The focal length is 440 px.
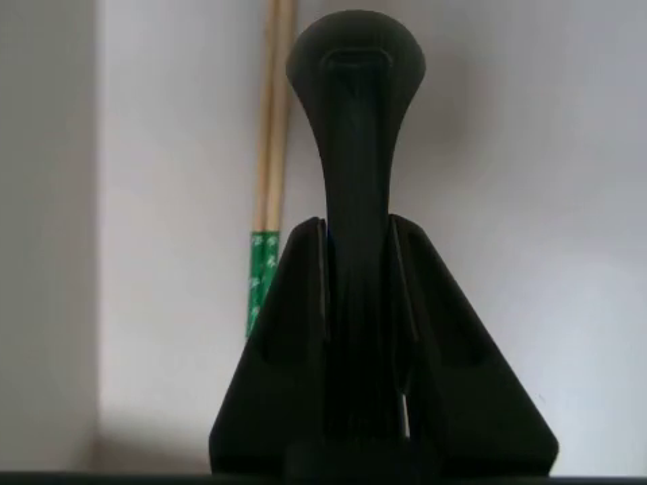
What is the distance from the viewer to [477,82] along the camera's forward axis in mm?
219

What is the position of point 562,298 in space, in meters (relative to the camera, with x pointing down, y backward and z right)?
(0.029, -0.230, 0.125)

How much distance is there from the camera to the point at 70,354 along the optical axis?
0.799 feet

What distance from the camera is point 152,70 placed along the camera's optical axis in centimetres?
22.4

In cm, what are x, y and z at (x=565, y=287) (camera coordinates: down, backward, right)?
(2.4, -22.9, 12.6)

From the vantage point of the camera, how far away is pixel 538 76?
21.5 centimetres

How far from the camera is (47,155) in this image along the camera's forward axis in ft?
0.686

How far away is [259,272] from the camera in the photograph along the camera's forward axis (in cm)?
23.5

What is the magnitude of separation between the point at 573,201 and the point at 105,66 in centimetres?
24.8

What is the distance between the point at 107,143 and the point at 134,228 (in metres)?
0.047

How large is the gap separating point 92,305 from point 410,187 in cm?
19.1

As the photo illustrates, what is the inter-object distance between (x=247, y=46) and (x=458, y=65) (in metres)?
0.105

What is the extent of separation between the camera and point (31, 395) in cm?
22.3

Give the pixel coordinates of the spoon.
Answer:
(356, 93)

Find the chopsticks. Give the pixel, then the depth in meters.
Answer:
(274, 148), 0.224 meters

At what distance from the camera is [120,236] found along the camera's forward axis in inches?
9.63
